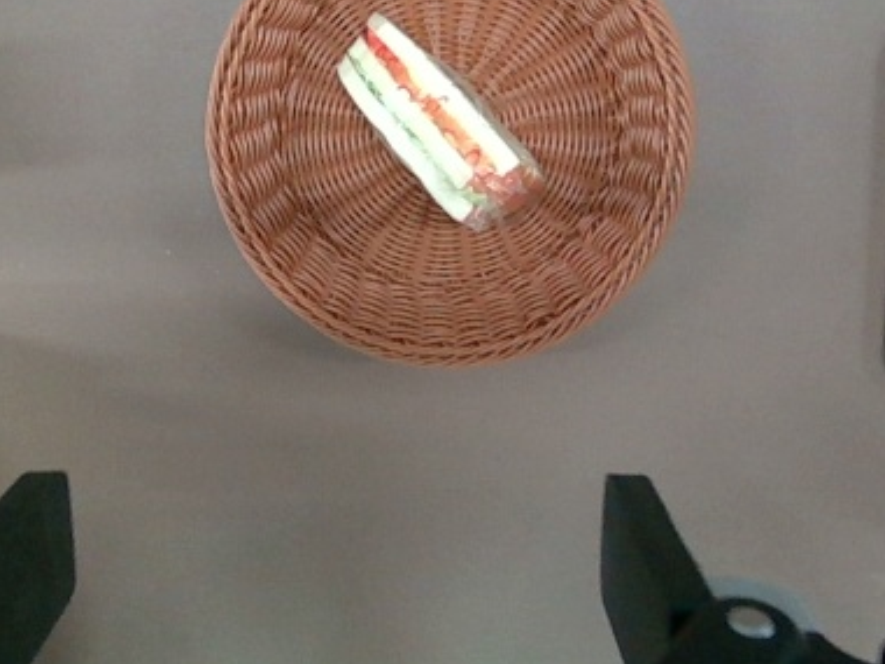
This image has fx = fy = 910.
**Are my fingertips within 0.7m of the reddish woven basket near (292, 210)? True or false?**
true

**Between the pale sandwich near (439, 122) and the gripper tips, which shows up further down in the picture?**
the gripper tips

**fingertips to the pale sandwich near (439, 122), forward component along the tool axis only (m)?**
0.342m

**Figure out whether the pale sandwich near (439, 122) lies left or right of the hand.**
right

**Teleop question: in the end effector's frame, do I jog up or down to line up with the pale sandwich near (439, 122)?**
up

